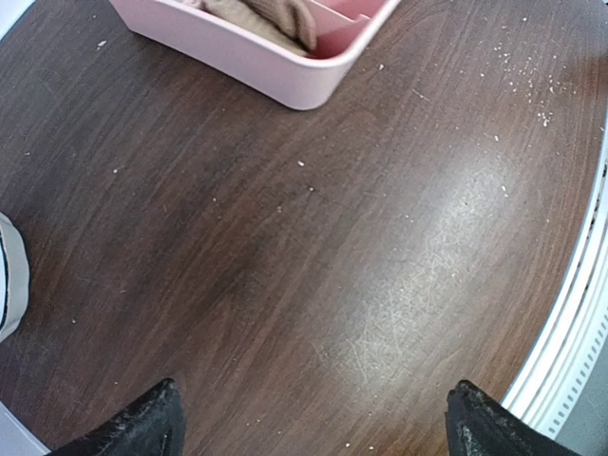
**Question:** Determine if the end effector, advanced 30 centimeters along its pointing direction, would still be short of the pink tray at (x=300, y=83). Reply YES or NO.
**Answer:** NO

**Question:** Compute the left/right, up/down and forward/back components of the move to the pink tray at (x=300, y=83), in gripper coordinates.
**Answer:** 1.0 centimeters left, then 9.9 centimeters up, then 15.5 centimeters forward

